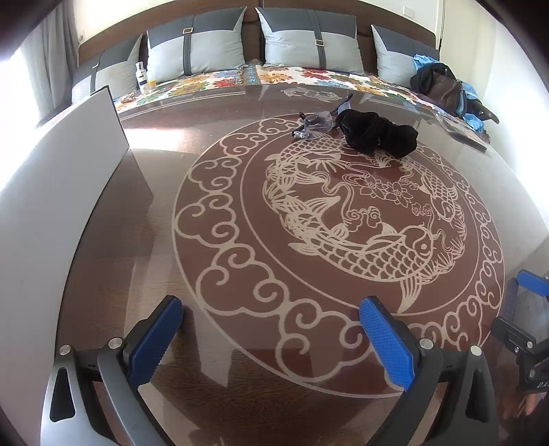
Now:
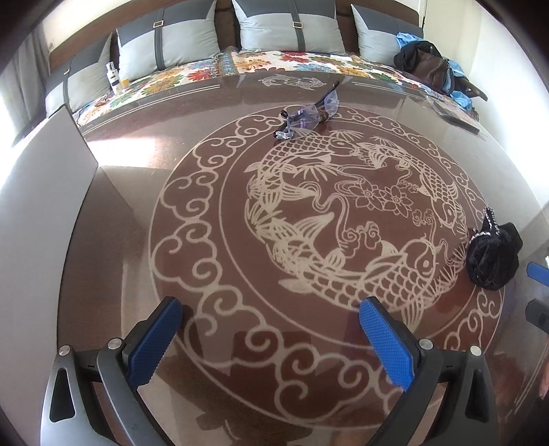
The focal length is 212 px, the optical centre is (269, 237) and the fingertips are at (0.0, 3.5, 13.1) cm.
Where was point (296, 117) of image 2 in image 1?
[313, 122]
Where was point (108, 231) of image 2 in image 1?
[135, 198]
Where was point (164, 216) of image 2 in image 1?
[190, 188]
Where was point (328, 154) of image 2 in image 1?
[338, 152]
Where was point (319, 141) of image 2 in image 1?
[331, 142]
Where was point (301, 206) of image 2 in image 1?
[312, 189]
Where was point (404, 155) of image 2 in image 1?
[408, 160]
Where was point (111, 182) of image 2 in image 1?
[138, 163]
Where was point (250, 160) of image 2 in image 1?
[270, 152]
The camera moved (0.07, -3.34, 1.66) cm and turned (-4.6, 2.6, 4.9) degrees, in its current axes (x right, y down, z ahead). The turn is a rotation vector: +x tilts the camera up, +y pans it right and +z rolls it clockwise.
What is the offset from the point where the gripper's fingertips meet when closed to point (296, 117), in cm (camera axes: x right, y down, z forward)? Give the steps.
Same point in image 1: (313, 122)
Lens distortion: too large to triangulate
Depth ≈ 20.5 cm
Right of the camera ≈ 3.1 cm
Down from the camera ≈ -13.3 cm
Offset = (right, down, depth) - fingertips = (3.1, -13.3, 20.5) - (0.0, 3.5, 13.1) = (3.1, -16.8, 7.4) cm
Between the fingers? no
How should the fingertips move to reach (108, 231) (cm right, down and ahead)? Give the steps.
Same point in image 1: (135, 198)
Lens distortion: too large to triangulate
Depth ≈ 14.2 cm
Right of the camera ≈ -13.6 cm
Down from the camera ≈ -0.5 cm
Offset = (right, down, depth) - fingertips = (-13.6, -0.5, 14.2) - (0.0, 3.5, 13.1) = (-13.6, -4.0, 1.1) cm
Between the fingers? no
